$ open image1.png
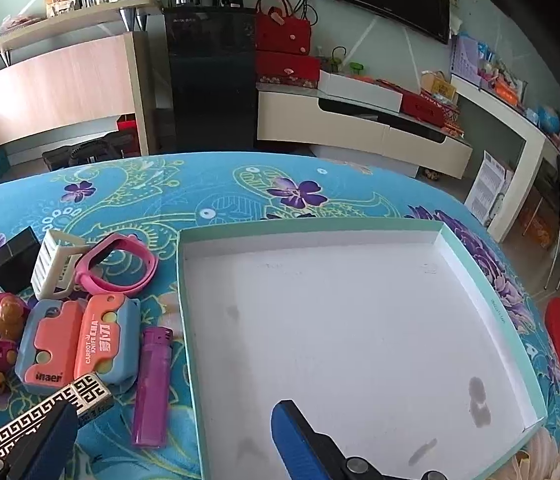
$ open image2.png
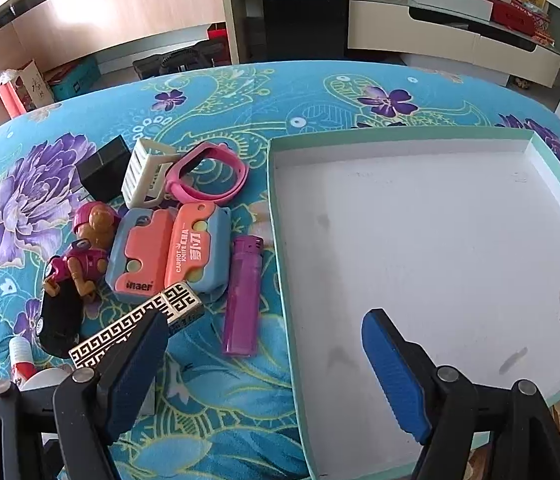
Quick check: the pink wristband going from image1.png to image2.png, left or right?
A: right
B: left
A
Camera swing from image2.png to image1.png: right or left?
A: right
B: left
A
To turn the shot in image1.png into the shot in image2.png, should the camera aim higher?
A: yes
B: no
B
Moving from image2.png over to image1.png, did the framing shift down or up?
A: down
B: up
B
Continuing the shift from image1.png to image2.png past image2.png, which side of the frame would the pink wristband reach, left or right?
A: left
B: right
B
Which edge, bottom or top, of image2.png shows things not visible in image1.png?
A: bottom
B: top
A
